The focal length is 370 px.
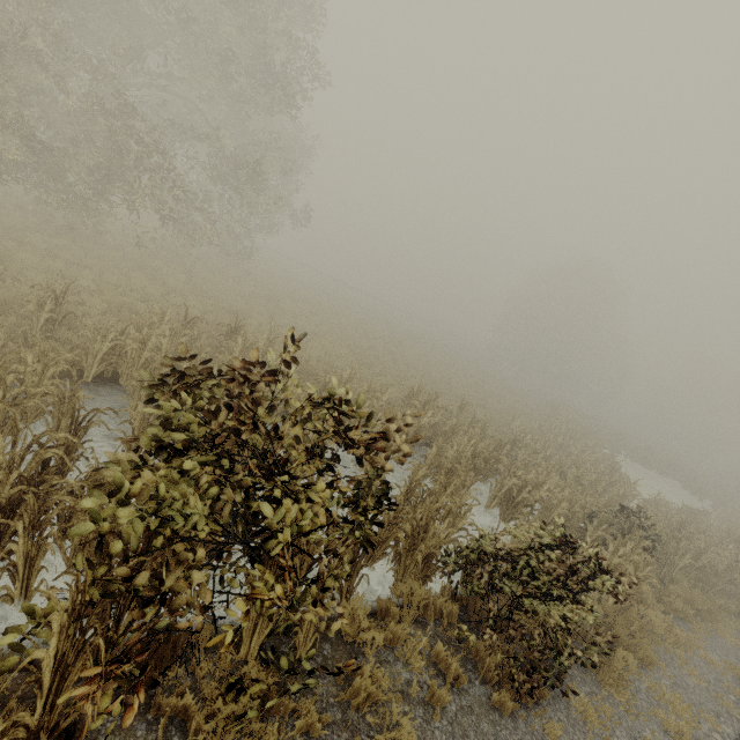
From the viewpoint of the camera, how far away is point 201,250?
26.9 m

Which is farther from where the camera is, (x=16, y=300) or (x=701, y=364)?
(x=701, y=364)

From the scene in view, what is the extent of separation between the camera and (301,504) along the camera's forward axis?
3.79 m

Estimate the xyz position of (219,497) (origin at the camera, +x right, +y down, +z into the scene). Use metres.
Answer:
(-1.51, 1.28, 3.71)

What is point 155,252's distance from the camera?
19.2 meters

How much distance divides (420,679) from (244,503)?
3.82 meters

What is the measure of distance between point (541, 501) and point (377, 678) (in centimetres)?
835

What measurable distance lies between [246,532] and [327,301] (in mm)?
31096

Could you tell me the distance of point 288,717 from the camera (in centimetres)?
412

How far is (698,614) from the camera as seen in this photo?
1126cm

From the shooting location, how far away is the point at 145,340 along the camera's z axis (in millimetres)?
8055

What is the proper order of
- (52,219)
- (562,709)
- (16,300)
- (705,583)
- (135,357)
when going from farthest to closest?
(52,219) > (705,583) > (16,300) > (135,357) > (562,709)

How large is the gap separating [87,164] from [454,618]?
20.1 meters

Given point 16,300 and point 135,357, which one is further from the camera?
point 16,300

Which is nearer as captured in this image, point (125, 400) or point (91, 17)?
point (125, 400)

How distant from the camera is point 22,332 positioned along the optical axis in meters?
8.49

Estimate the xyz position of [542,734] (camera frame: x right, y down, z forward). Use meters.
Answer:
(2.50, 5.28, 5.36)

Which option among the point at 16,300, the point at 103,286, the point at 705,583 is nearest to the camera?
the point at 16,300

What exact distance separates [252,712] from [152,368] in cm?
615

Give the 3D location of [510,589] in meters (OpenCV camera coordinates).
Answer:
(2.37, 3.69, 6.24)

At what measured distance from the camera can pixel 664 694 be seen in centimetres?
725
